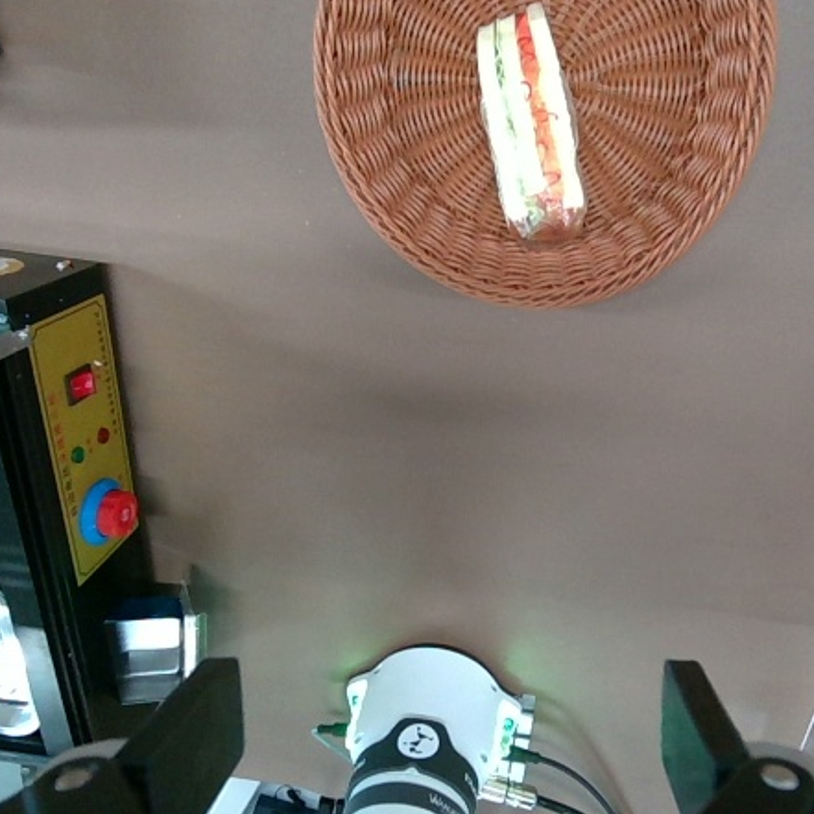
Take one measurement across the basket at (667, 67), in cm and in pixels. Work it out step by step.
Real size ≈ 28.2 cm
Edges: (329, 148), (754, 148)
Apparent size = 754 - 329 = 425 px
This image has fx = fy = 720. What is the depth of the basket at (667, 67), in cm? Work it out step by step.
Depth = focal length * real size / apparent size = 720 * 28.2 / 425 = 47.8 cm
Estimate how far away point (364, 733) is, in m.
0.67
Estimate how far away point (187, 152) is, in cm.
54.2
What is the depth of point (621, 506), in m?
0.65
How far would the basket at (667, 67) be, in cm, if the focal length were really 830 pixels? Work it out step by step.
Depth = focal length * real size / apparent size = 830 * 28.2 / 425 = 55.1 cm
